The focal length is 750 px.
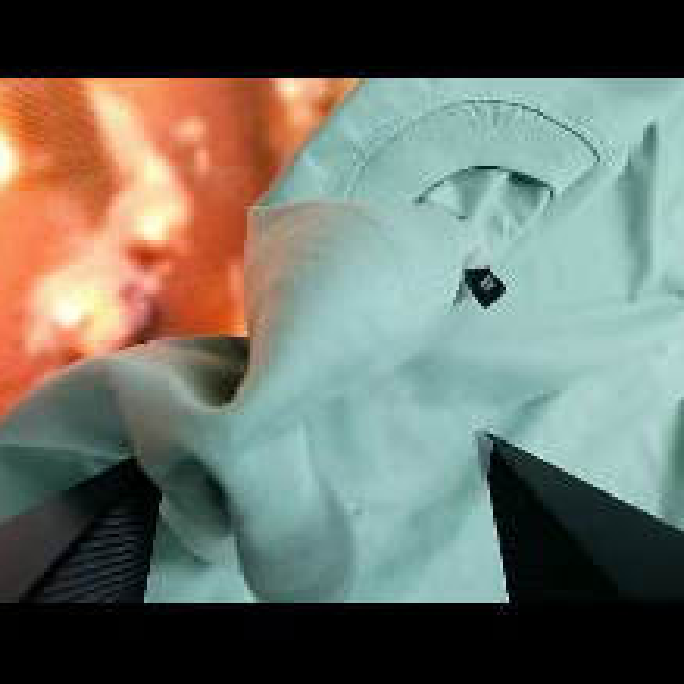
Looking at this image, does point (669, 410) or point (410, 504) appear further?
point (669, 410)

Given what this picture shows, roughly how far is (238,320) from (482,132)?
114 millimetres

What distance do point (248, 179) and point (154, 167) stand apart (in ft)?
0.11

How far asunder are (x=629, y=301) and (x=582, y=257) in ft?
0.18

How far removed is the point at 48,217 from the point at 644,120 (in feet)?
0.82

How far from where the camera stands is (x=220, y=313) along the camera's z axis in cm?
26.0

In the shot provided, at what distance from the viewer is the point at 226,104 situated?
0.792ft

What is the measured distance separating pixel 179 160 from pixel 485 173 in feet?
0.39

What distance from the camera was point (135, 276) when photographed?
236mm

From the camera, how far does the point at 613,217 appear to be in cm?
36.2

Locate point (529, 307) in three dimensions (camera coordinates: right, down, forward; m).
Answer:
(0.083, -0.015, 0.336)

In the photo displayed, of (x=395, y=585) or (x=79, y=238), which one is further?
(x=395, y=585)

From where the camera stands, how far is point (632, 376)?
0.41 m

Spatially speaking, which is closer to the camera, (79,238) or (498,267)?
(79,238)

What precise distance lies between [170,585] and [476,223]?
0.17 meters

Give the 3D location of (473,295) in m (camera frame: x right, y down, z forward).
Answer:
(0.049, -0.018, 0.283)

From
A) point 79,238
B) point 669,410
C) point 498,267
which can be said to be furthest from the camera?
point 669,410

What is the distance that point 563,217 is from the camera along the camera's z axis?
0.33 meters

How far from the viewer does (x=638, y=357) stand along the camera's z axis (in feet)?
1.34

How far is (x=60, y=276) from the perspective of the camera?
22.1 cm

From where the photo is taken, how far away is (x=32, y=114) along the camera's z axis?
0.674 ft

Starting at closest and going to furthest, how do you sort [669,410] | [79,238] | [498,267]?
[79,238] < [498,267] < [669,410]

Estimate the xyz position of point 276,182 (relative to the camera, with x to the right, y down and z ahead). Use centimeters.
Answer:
(-2.2, -5.3, 25.2)
